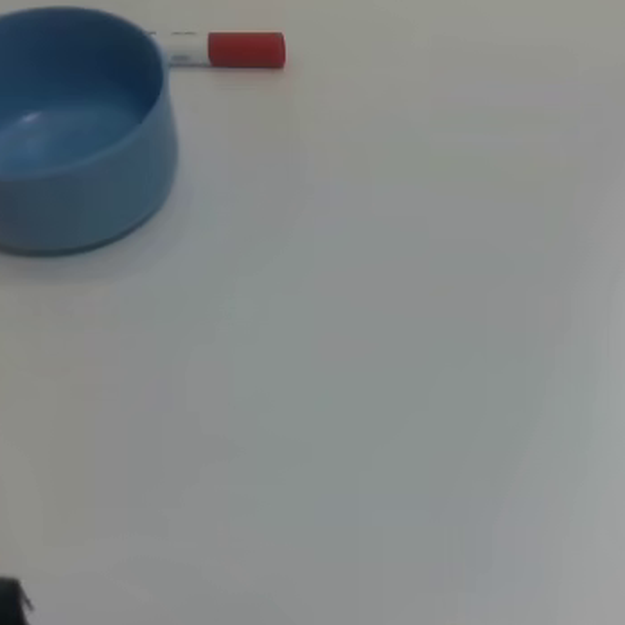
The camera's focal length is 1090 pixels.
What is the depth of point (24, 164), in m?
0.533
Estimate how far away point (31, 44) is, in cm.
52.5
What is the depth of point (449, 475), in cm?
43.4
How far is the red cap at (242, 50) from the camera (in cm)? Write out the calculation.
Actual size ≈ 3.9 cm
Opposite edges: (209, 50), (284, 50)
Apparent size = 284 − 209 = 75 px
Depth = focal length × actual size / apparent size = 1090 × 3.9 / 75 = 56.7 cm
